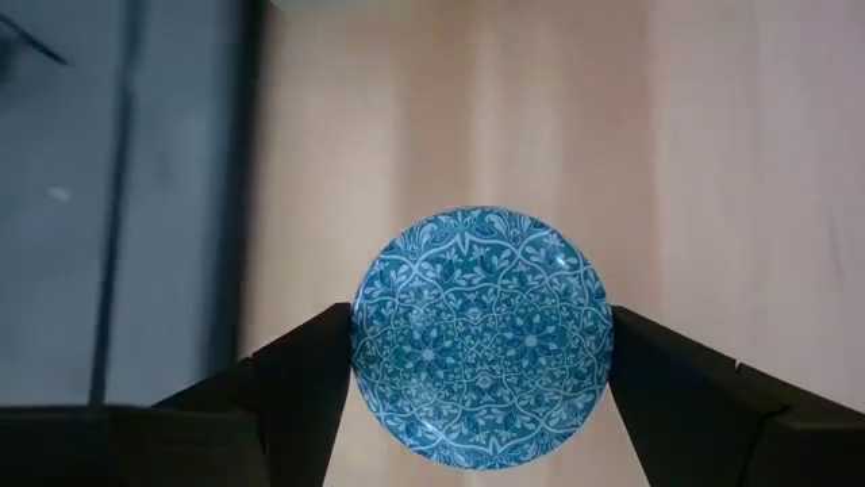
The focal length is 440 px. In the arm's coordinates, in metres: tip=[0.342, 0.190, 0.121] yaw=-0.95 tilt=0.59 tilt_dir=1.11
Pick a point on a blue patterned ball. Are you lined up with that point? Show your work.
Blue patterned ball: pixel (481, 337)
Going straight down, the gripper lands at: (476, 324)
Gap right in the picture ~ 0.004 m
Gap up in the picture ~ -0.003 m
Picture right, in the arm's axes = (cos(yaw), sin(yaw)) = (cos(-0.95), sin(-0.95)) = (0.582, -0.813)
Picture up, in the arm's axes = (-sin(yaw), cos(yaw)) = (0.813, 0.582)
Move = gap right * picture right + gap up * picture up = 0.004 * (0.582, -0.813) + (-0.003) * (0.813, 0.582) = (0.000, -0.005) m
Target = tip + move = (0.342, 0.190) + (0.000, -0.005) = (0.342, 0.185) m
Distance to move = sqrt(0.000**2 + (-0.005)**2) = 0.005 m
Lined up (within 0.02 m)? 0.005 < 0.02, so yes
